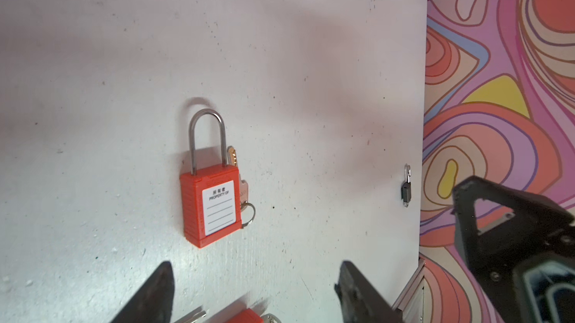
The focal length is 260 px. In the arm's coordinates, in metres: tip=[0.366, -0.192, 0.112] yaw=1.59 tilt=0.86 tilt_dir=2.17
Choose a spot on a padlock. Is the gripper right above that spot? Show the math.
Padlock: at (210, 187)
Where the gripper would land: (141, 212)
Gap right in the picture ≈ 0.038 m
Gap up in the picture ≈ 0.011 m
Picture right, in the arm's axes = (cos(yaw), sin(yaw)) = (cos(1.59), sin(1.59)) = (-0.019, 1.000)
Picture up, in the arm's axes = (-sin(yaw), cos(yaw)) = (-1.000, -0.019)
Move = gap right × picture right + gap up × picture up = 0.038 × (-0.019, 1.000) + 0.011 × (-1.000, -0.019) = (-0.012, 0.038) m
Goal = tip + move = (0.366, -0.192) + (-0.012, 0.038) = (0.354, -0.154) m
Length of the move = √((-0.012)² + 0.038²) = 0.040 m
Lined up (within 0.02 m)? 0.040 ≥ 0.02, so no
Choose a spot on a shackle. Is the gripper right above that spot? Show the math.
Shackle: at (205, 111)
Where the gripper would land: (141, 212)
Gap right in the picture ≈ 0.046 m
Gap up in the picture ≈ 0.060 m
Picture right, in the arm's axes = (cos(yaw), sin(yaw)) = (cos(1.59), sin(1.59)) = (-0.019, 1.000)
Picture up, in the arm's axes = (-sin(yaw), cos(yaw)) = (-1.000, -0.019)
Move = gap right × picture right + gap up × picture up = 0.046 × (-0.019, 1.000) + 0.060 × (-1.000, -0.019) = (-0.061, 0.045) m
Goal = tip + move = (0.366, -0.192) + (-0.061, 0.045) = (0.305, -0.147) m
Length of the move = √((-0.061)² + 0.045²) = 0.076 m
Lined up (within 0.02 m)? 0.076 ≥ 0.02, so no
